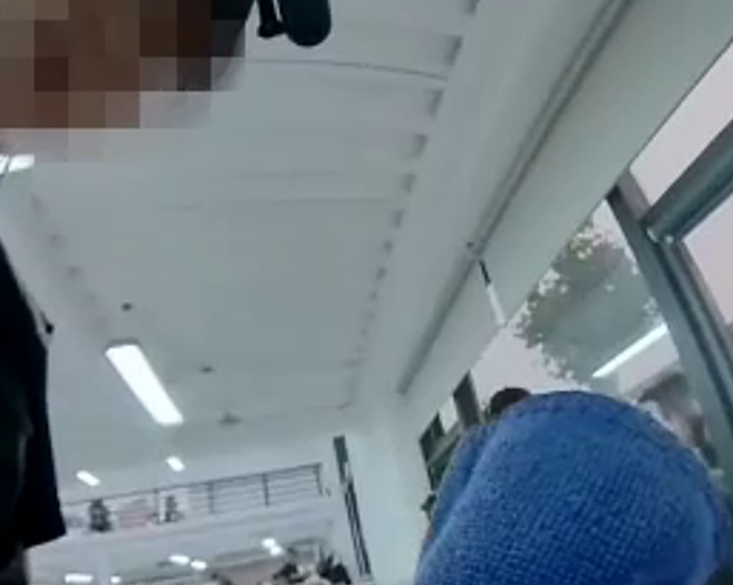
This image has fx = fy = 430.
(1) For my depth test, please say which of point (263, 466) and the cloth at (549, 575) is the farther object.
Solution: point (263, 466)
(2) For my depth test, please say which of point (141, 378) and point (703, 155) is the farther object.
Solution: point (141, 378)
(3) For my depth test, please say which of point (660, 166) and point (169, 301) is the farther object.
Solution: point (169, 301)
(4) For my depth test, please say which of point (223, 318) and point (725, 98) is the farther object.
Solution: point (223, 318)
(5) how far is point (169, 301) from the cloth at (549, 575) in real life
Solution: 8.7 feet
(6) Measure how far point (263, 466) and point (141, 378) are from each other.
Solution: 5.3 feet
